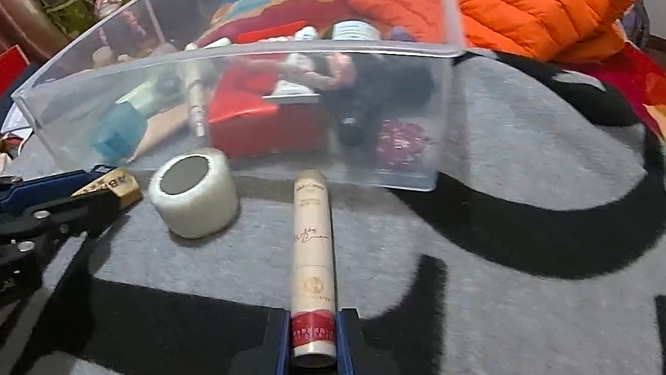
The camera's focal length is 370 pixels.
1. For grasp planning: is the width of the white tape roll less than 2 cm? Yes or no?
no
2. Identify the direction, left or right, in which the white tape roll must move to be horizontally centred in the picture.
right
